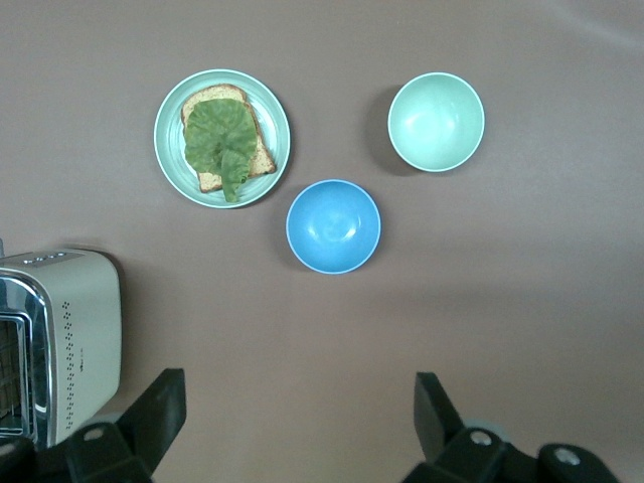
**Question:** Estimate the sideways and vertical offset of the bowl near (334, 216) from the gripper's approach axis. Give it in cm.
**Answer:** 2.4 right, 6.8 up

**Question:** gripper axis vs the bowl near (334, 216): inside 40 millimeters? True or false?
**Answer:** false

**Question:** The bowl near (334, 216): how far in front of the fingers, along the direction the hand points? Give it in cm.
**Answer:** 43.9

